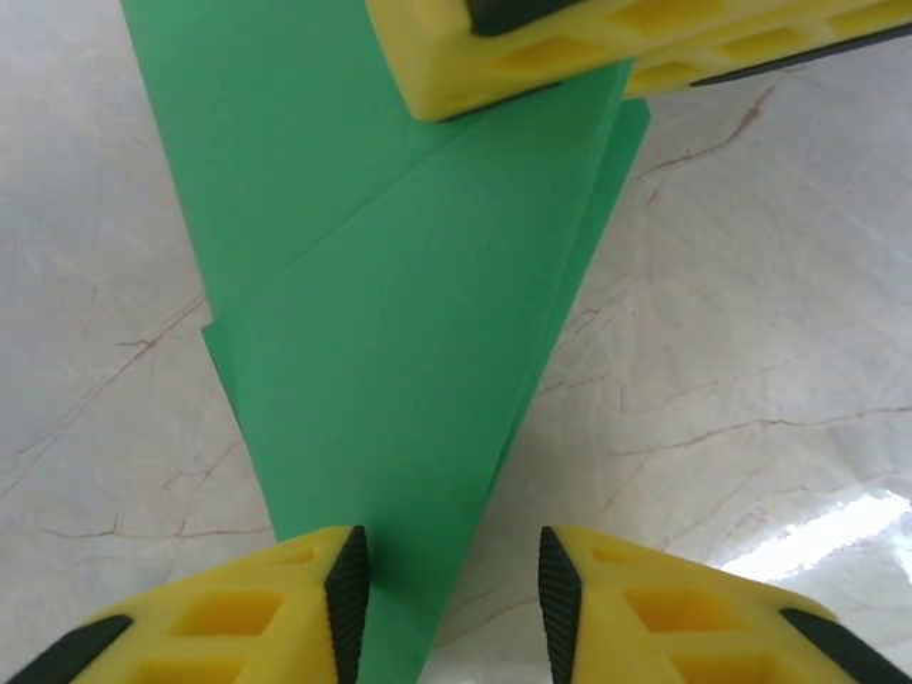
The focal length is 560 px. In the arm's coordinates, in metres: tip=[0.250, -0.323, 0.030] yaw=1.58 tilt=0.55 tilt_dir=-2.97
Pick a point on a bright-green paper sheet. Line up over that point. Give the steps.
Bright-green paper sheet: at (394, 262)
Spot straight below the gripper: (455, 545)
Error right in the image ≈ -0.009 m
Error up in the image ≈ 0.049 m
Image right, in the arm's axes = (cos(yaw), sin(yaw)) = (cos(1.58), sin(1.58)) = (-0.009, 1.000)
Image up, in the arm's axes = (-sin(yaw), cos(yaw)) = (-1.000, -0.009)
Move = error right × image right + error up × image up = -0.009 × (-0.009, 1.000) + 0.049 × (-1.000, -0.009) = (-0.049, -0.009) m
Target = tip + move = (0.250, -0.323) + (-0.049, -0.009) = (0.201, -0.332) m
Length of the move = √((-0.049)² + (-0.009)²) = 0.050 m
Lined up to begin with (within 0.02 m)? 0.050 ≥ 0.02, so no
